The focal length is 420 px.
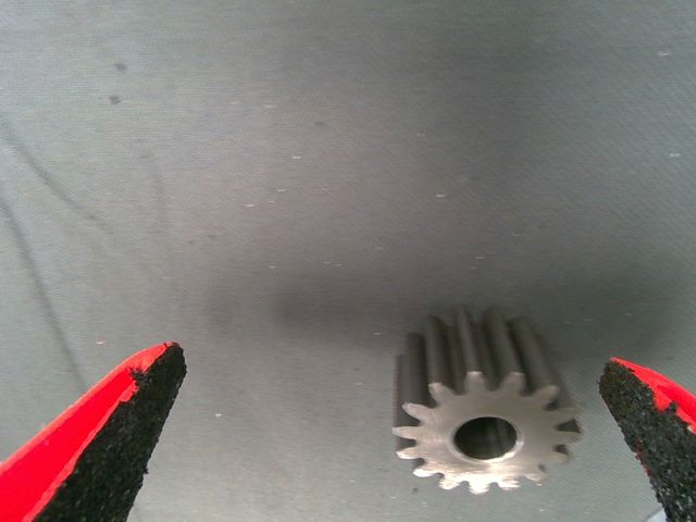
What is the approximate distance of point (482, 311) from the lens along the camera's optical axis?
0.108 meters

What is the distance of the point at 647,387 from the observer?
8.0 cm

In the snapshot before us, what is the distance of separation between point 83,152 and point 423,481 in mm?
140

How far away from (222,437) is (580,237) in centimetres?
12.5

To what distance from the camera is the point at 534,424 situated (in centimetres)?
9.3

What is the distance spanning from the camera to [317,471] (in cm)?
14.6

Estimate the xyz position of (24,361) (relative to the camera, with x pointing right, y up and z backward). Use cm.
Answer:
(-10.4, -3.0, -13.1)

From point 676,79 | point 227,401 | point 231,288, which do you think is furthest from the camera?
point 227,401

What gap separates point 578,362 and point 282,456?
0.098 meters

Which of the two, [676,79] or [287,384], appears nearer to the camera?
[676,79]

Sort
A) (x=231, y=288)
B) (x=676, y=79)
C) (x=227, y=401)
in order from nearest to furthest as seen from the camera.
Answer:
(x=676, y=79) < (x=231, y=288) < (x=227, y=401)

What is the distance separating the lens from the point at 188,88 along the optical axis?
8.7cm

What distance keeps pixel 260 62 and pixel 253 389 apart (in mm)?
91

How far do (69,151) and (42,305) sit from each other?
0.164 ft

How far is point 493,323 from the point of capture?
0.103 m

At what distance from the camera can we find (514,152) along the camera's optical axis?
88 mm

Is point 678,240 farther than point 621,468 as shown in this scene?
No

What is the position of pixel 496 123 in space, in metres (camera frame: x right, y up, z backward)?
(0.029, 0.029, -0.085)

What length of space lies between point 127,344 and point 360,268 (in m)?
0.074

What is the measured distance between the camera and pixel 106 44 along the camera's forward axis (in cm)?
8.4

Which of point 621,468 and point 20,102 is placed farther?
point 621,468

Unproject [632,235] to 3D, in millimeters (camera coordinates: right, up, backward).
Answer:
(63, 7, -95)

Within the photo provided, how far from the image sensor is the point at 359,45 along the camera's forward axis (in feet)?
0.264
